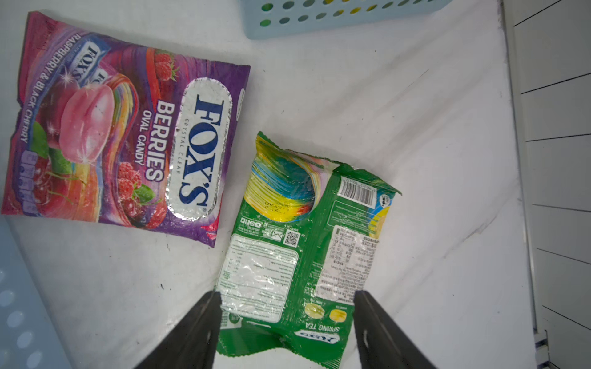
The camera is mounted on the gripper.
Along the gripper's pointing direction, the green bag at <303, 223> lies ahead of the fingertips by 78 mm.
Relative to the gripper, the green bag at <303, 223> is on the right.
